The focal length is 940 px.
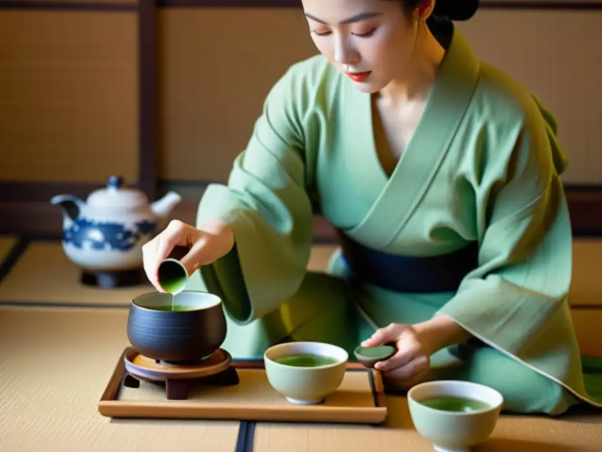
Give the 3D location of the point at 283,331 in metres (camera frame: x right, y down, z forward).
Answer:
(-0.04, 0.26, 2.37)

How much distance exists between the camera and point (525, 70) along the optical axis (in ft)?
13.8

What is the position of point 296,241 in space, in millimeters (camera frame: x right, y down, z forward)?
(-13, 39, 2414)

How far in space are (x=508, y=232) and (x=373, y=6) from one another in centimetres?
64

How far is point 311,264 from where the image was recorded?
3.55 metres

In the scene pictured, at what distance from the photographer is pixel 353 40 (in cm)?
193

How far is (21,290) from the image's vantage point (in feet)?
10.3

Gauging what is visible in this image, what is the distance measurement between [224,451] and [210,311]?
0.29 metres

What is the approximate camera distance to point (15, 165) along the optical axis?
13.8 ft

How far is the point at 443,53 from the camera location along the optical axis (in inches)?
90.4

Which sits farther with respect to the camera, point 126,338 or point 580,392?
point 126,338

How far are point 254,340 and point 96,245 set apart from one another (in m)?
1.16

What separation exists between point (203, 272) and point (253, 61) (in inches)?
85.0

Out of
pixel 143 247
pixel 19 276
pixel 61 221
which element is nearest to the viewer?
pixel 143 247

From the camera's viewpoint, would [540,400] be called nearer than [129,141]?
Yes

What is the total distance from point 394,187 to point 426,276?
0.31 meters

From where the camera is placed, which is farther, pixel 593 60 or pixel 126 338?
pixel 593 60

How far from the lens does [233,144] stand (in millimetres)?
4237

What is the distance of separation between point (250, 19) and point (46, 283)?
5.13 ft

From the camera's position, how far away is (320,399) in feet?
6.27

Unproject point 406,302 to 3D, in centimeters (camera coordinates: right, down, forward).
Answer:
(27, 20, 245)

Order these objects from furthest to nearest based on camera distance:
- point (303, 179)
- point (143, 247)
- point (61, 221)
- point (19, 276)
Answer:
point (61, 221) > point (19, 276) > point (303, 179) > point (143, 247)

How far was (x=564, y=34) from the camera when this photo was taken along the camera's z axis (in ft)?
13.7
